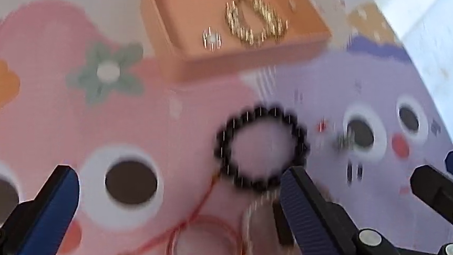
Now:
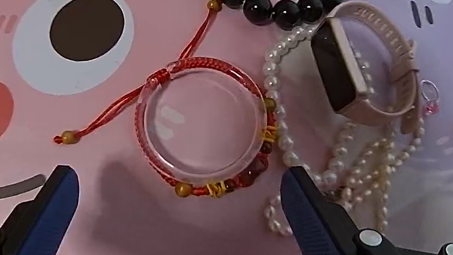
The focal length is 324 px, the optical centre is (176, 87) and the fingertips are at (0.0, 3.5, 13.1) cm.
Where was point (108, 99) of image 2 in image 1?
[148, 236]
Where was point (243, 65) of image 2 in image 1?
[230, 219]
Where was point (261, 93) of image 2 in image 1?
[239, 237]
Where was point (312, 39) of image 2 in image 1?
[273, 203]
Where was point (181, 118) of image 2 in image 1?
[192, 249]
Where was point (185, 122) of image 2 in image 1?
[194, 252]
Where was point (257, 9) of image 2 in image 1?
[243, 185]
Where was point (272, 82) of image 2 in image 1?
[246, 230]
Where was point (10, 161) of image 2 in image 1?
out of view
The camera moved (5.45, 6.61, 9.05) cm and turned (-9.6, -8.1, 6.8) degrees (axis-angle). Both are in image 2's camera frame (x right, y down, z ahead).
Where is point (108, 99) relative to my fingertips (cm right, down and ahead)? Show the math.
Match in image 1: (148, 236)
Lens distortion: large, but it mostly cancels out here
Without the rotation = (148, 236) rotated by (9.6, 8.1, -6.8) degrees = (208, 174)
Shift in x = 208 − 108 = 100 px
Pixels from centre = 208 − 176 = 32 px
Depth = (focal length × move right − pixels from centre × move ahead) / shift = (324 × 5.45 − 32 × 9.05) / 100 = (1765.8 − 289.6) / 100 = 1476.2 / 100 = 14.8 cm
Right of the camera = (x − centre x) × depth / focal length = (108 − 176) × 14.8 / 324 = -3.1 cm
Down from the camera = (y − centre y) × depth / focal length = (99 − 87) × 14.8 / 324 = 0.5 cm
Offset = (right, down, depth) − fingertips = (-3.1, 0.5, 14.8) − (0.0, 3.5, 13.1) = (-3.1, -3.0, 1.7) cm
Between the fingers? no
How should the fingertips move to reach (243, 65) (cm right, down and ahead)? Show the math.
Match in image 1: (230, 219)
Lens distortion: too large to triangulate
Depth ≈ 15.6 cm
Right of the camera = (x − centre x) × depth / focal length = (243 − 176) × 15.6 / 324 = 3.2 cm
Down from the camera = (y − centre y) × depth / focal length = (65 − 87) × 15.6 / 324 = -1.1 cm
Offset = (right, down, depth) − fingertips = (3.2, -1.1, 15.6) − (0.0, 3.5, 13.1) = (3.2, -4.6, 2.5) cm
Between the fingers? no
